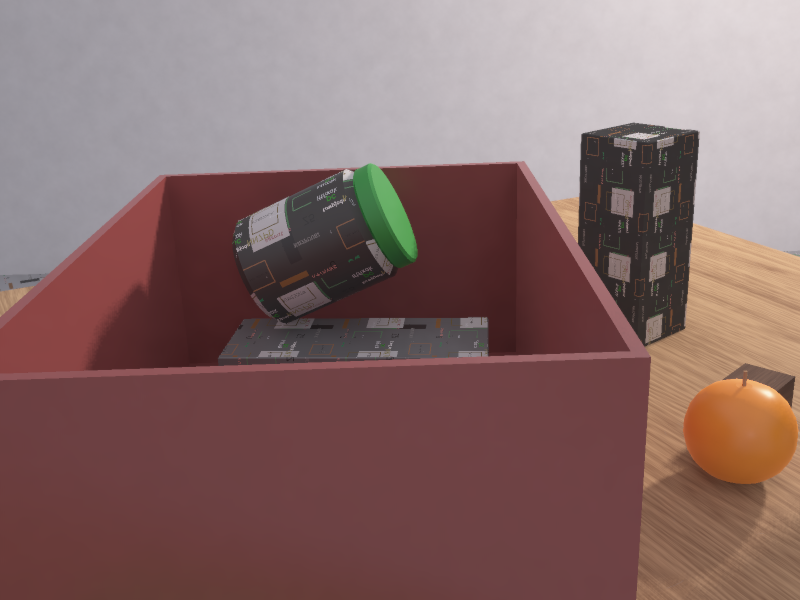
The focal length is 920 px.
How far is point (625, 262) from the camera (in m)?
0.791
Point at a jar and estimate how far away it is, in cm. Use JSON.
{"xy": [323, 243], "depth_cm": 64.4}
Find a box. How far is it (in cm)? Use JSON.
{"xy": [640, 220], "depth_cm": 76.8}
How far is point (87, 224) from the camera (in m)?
3.303
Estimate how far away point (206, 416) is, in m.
0.387
